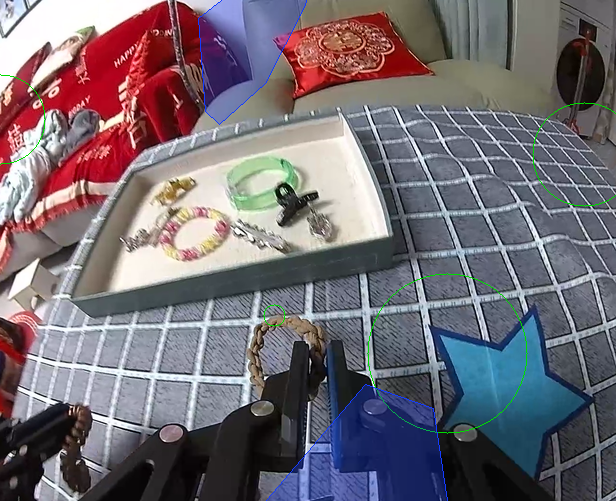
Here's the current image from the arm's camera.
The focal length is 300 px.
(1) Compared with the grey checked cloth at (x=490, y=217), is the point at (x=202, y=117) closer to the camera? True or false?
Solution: false
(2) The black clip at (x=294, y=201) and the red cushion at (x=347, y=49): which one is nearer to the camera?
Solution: black clip
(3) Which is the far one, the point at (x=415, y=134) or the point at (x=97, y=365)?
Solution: point at (x=415, y=134)
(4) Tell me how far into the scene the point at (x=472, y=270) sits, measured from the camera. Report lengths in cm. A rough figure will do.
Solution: 19
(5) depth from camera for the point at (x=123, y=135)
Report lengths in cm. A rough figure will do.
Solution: 85
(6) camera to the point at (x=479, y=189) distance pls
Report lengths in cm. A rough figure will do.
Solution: 24
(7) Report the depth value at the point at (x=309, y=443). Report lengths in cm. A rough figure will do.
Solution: 14
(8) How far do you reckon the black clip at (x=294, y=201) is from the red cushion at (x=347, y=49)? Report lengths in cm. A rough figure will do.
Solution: 75
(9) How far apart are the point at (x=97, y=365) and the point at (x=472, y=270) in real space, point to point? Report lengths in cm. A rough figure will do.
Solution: 32
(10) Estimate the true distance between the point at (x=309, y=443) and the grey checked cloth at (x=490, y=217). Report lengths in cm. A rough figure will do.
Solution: 23
